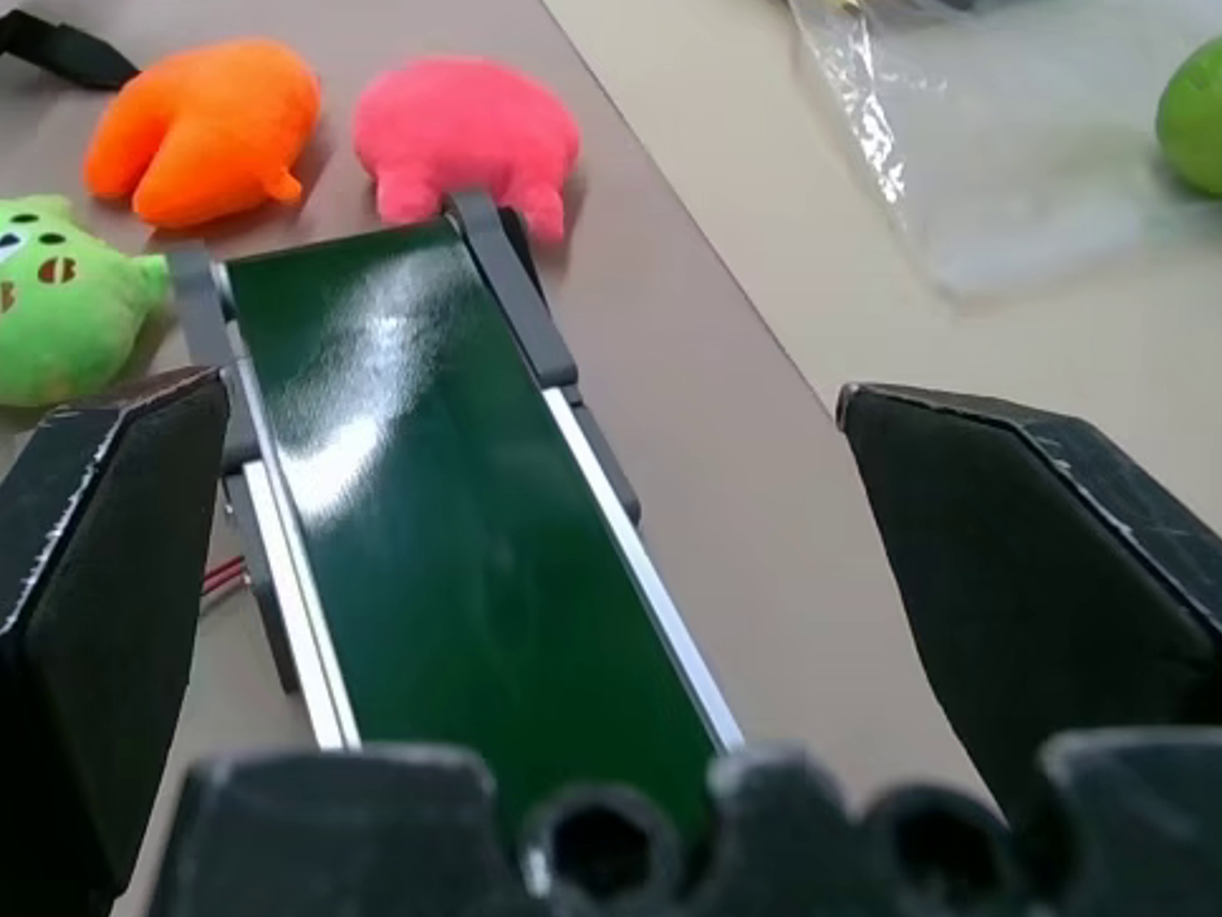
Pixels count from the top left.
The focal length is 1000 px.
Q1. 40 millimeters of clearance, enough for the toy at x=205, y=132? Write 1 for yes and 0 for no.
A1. 0

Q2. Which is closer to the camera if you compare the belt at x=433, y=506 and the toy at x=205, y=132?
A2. the belt

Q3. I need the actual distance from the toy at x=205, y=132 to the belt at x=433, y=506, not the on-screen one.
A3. 20.5 centimeters

